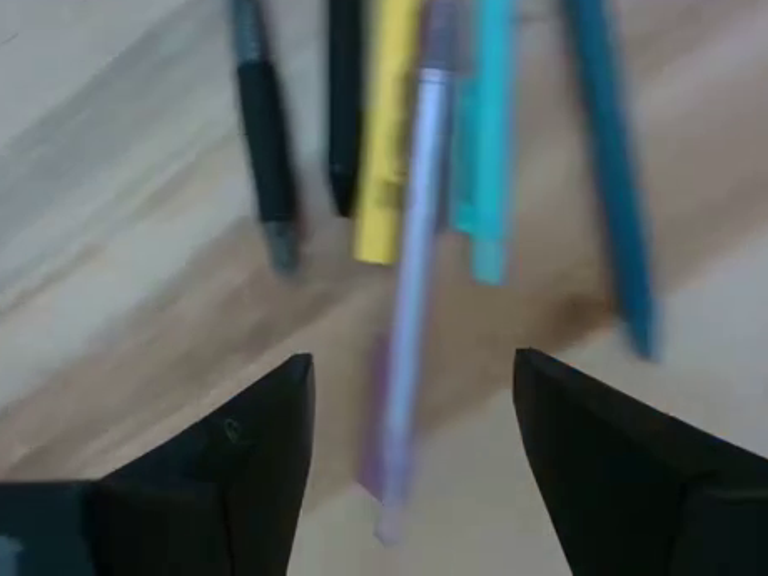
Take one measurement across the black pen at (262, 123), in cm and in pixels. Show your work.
Actual span ~ 1.1 cm
Endpoints: (243, 126), (284, 120)
Apparent span = sqrt((284 - 243)**2 + (126 - 120)**2) = 41 px
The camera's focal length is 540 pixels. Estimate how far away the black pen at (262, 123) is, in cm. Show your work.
Depth = focal length * actual span / apparent span = 540 * 1.1 / 41 = 14.5 cm
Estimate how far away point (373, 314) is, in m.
0.15
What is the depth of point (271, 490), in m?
0.07
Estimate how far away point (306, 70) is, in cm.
14.0
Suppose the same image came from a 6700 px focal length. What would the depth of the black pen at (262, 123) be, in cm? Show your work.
Depth = focal length * actual span / apparent span = 6700 * 1.1 / 41 = 179.8 cm
